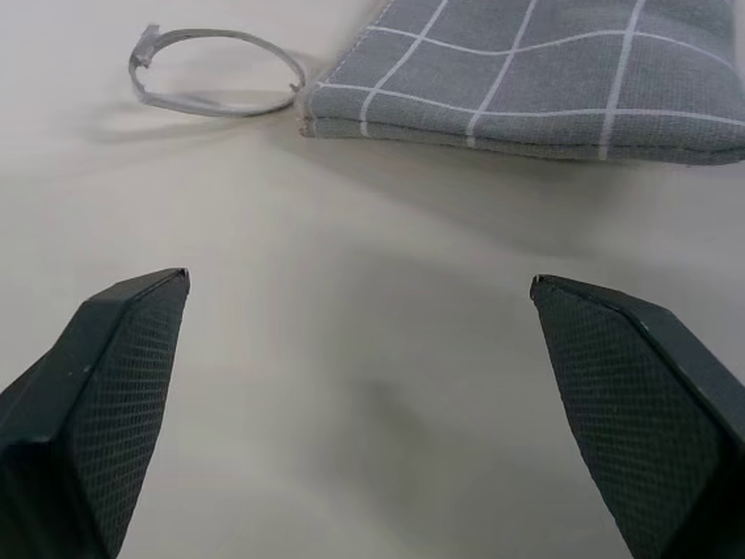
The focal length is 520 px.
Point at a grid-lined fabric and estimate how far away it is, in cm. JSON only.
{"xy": [601, 59], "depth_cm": 15.3}
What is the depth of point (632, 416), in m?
0.069
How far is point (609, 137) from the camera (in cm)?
13.7
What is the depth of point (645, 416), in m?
0.067
